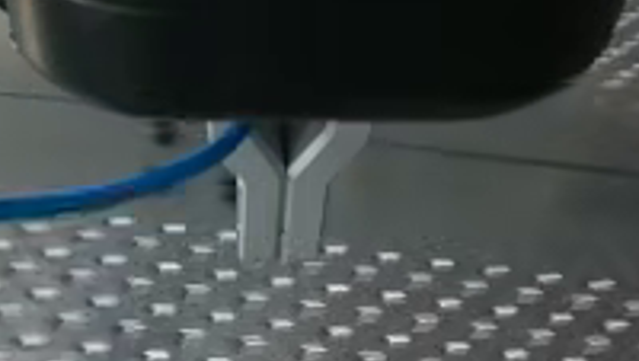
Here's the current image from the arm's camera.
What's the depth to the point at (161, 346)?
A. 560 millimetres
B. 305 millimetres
B
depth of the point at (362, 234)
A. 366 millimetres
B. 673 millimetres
A
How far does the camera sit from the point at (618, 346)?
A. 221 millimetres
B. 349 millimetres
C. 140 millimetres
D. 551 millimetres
B
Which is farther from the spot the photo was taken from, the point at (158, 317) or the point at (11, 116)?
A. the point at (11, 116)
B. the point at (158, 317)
A
